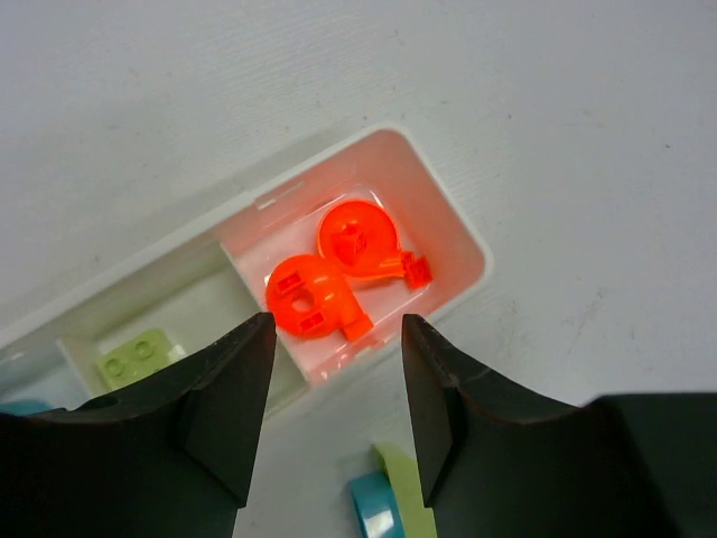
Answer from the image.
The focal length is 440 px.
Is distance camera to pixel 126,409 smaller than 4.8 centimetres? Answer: no
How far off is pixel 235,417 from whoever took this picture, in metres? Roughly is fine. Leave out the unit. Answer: 0.10
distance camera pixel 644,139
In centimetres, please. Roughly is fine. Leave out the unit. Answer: 32
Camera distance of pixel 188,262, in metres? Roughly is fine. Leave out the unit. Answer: 0.22
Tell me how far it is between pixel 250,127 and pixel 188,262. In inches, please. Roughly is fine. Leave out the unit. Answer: 4
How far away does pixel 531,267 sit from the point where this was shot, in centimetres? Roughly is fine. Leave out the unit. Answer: 29
